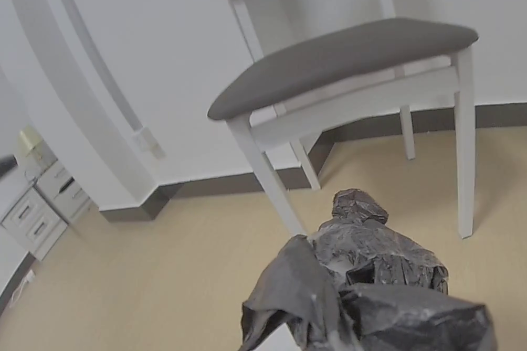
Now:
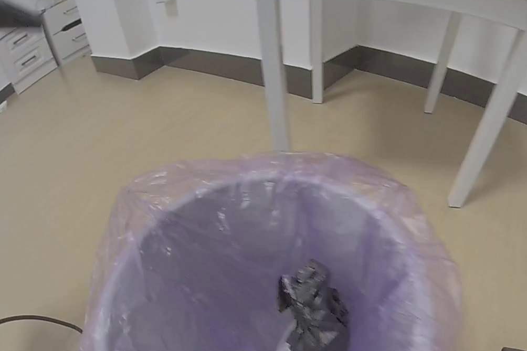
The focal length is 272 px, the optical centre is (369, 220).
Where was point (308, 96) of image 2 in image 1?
[307, 186]
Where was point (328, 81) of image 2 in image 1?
[317, 166]
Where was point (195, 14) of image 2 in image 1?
[181, 151]
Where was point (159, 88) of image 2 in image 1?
[175, 223]
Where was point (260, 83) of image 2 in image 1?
[261, 190]
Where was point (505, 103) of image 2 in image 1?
[470, 147]
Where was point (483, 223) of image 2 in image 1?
[495, 240]
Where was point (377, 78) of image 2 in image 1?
[356, 144]
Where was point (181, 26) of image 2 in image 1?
[172, 164]
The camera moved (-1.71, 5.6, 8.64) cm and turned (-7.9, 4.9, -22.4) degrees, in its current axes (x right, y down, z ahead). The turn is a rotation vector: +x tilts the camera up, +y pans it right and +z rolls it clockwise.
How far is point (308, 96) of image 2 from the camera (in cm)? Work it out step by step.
Match in image 1: (307, 186)
Lens distortion: too large to triangulate
Depth by eye ≈ 74.6 cm
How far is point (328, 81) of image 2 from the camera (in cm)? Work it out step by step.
Match in image 1: (317, 166)
Lens distortion: too large to triangulate
Depth by eye ≈ 79.7 cm
